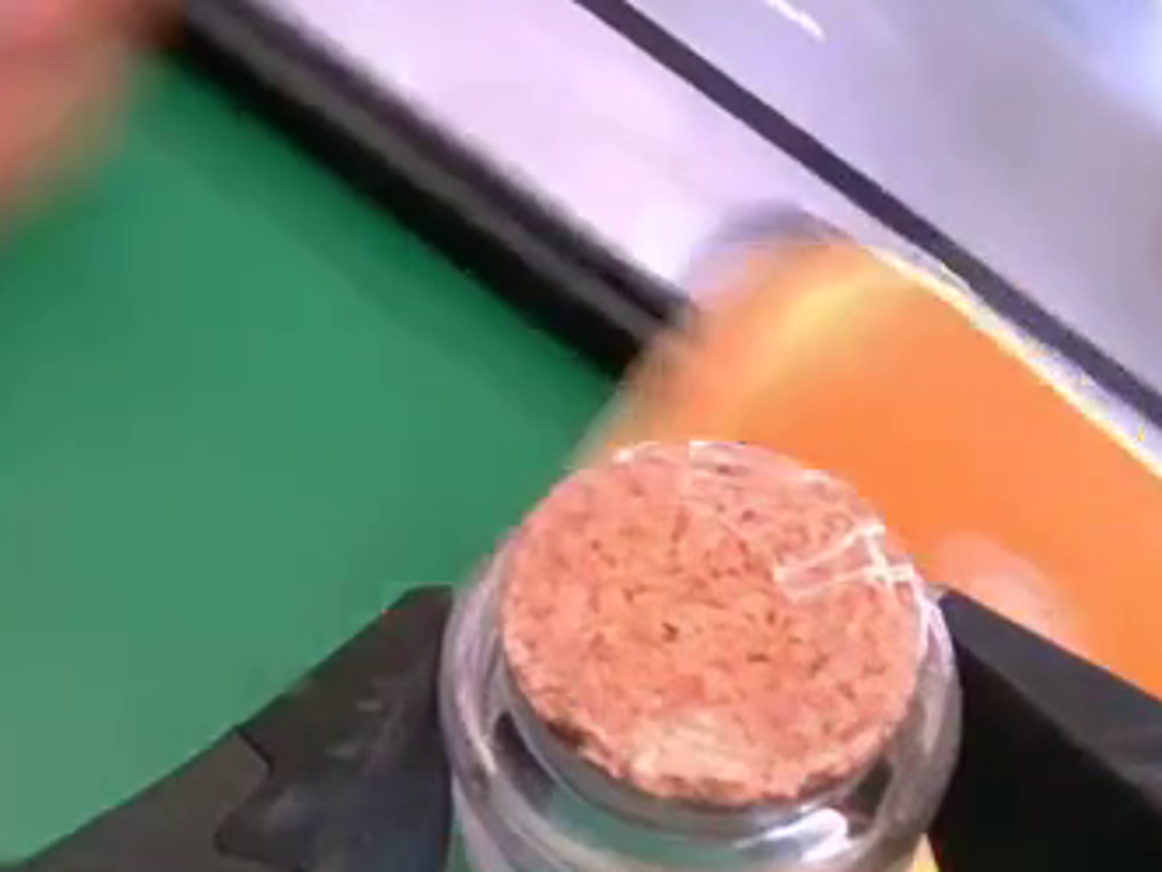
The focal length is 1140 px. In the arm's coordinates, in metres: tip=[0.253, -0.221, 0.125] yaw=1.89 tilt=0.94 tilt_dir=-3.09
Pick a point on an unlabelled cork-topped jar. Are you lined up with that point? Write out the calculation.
Unlabelled cork-topped jar: at (701, 744)
Going straight down, the gripper lands at: (685, 649)
Gap right in the picture ≈ -0.011 m
Gap up in the picture ≈ -0.017 m
Picture right, in the arm's axes = (cos(yaw), sin(yaw)) = (cos(1.89), sin(1.89)) = (-0.314, 0.949)
Picture up, in the arm's axes = (-sin(yaw), cos(yaw)) = (-0.949, -0.314)
Move = gap right × picture right + gap up × picture up = -0.011 × (-0.314, 0.949) + (-0.017) × (-0.949, -0.314) = (0.020, -0.005) m
Target = tip + move = (0.253, -0.221) + (0.020, -0.005) = (0.273, -0.226) m
Length of the move = √(0.020² + (-0.005)²) = 0.021 m
Lined up (within 0.02 m)? 0.021 ≥ 0.02, so no
